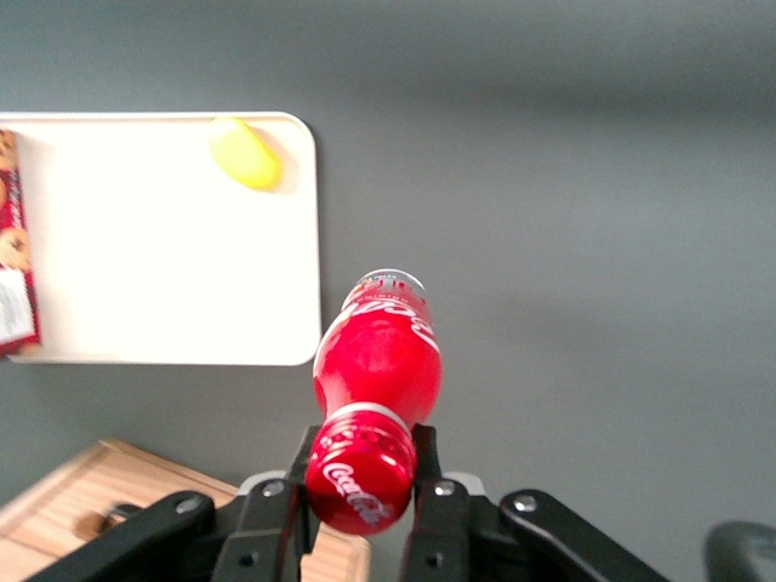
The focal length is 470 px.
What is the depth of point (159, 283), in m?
0.507
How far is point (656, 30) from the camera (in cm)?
45.2
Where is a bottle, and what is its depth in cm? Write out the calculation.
Position in the image: (378, 363)
Edges: (315, 386), (427, 416)
Size in the image = √((427 − 315)² + (416 − 386)²) = 116 px
True size ≈ 4.2 cm
Distance = focal length × true size ÷ size in the image = 470 × 4.2 ÷ 116 = 17.0 cm
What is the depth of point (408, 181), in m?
0.484
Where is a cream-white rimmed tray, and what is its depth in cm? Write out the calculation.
Position in the image: (167, 263)
Edges: (30, 240), (317, 237)
Size in the image = √((317 − 30)² + (240 − 237)²) = 287 px
True size ≈ 31.1 cm
Distance = focal length × true size ÷ size in the image = 470 × 31.1 ÷ 287 = 50.9 cm
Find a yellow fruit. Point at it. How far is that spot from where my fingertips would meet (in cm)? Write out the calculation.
Where the fingertips would meet: at (364, 452), depth ≈ 15.5 cm
Yellow fruit: at (240, 152), depth ≈ 43.8 cm
Ahead = object depth − fingertip depth = 43.8 − 15.5 = 28.3 cm
Right of the fingertips ≈ -13.4 cm
Down from the fingertips ≈ -18.5 cm
Distance = √(ahead² + right² + down²) = √(28.3² + (-13.4)² + (-18.5)²) = 36.4 cm
